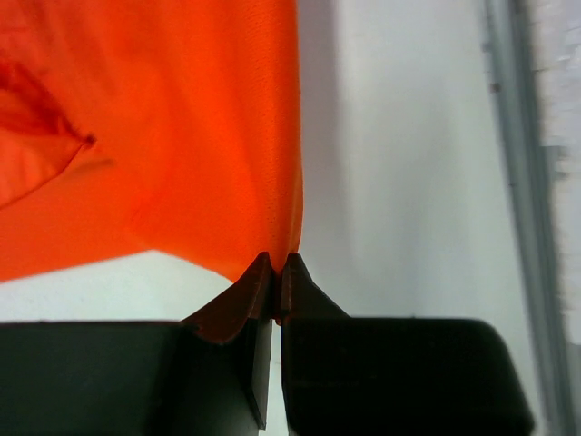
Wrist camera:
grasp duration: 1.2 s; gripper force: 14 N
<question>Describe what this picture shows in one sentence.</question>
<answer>A black two-fingered gripper is pinching the edge of a bright orange-red piece of fabric above a white surface.</answer>
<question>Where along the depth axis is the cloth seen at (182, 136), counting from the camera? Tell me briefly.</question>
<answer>22.1 cm or so.</answer>
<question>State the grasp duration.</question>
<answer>1.2 s</answer>
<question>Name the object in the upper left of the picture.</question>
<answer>An orange-red cloth</answer>
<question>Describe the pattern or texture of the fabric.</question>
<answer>Plain, with some folds</answer>
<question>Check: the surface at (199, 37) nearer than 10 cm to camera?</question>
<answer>Nope</answer>
